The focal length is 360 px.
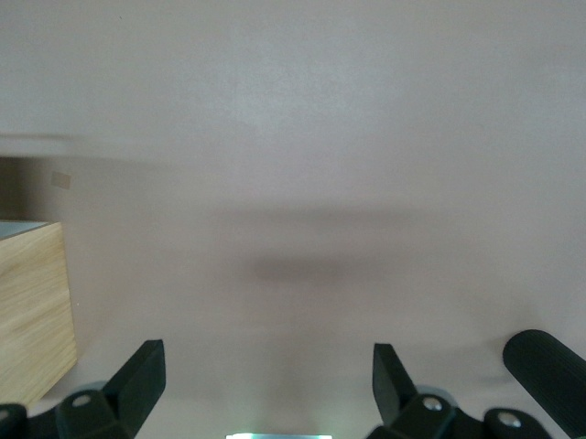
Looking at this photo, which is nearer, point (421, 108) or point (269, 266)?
point (421, 108)

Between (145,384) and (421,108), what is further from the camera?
(421,108)

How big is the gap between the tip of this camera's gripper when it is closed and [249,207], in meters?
0.409

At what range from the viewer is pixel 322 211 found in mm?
560

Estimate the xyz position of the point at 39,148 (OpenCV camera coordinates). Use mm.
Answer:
(-394, -112, 541)

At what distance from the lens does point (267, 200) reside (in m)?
0.557

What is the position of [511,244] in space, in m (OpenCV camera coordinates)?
(0.350, 0.039, 0.569)

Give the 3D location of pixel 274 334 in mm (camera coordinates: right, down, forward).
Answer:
(-36, 195, 608)

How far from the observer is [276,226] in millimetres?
566

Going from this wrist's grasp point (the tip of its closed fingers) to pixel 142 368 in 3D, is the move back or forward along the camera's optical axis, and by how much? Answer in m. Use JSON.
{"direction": "back", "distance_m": 0.035}

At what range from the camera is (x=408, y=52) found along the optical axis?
507 millimetres

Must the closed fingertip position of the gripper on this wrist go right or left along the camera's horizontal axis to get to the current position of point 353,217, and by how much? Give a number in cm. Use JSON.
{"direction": "right", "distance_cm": 10.3}

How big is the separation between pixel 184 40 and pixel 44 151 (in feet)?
0.907

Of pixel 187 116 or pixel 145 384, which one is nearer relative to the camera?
pixel 145 384

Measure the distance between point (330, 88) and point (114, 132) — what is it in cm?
33.2

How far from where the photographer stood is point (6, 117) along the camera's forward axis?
0.531m

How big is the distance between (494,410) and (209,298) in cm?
53.9

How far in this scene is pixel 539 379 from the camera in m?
0.520

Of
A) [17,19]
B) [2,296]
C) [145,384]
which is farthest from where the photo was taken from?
[17,19]

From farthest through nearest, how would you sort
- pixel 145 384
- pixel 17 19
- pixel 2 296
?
1. pixel 17 19
2. pixel 2 296
3. pixel 145 384

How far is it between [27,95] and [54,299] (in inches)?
12.41

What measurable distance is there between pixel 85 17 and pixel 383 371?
605 millimetres

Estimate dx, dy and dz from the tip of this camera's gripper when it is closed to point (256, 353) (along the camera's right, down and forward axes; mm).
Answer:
(-56, 172, 453)

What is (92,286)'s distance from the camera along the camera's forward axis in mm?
592

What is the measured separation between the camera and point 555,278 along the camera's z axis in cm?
58.2

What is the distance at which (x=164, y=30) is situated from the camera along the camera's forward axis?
0.504m

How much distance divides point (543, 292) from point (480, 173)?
0.236 m
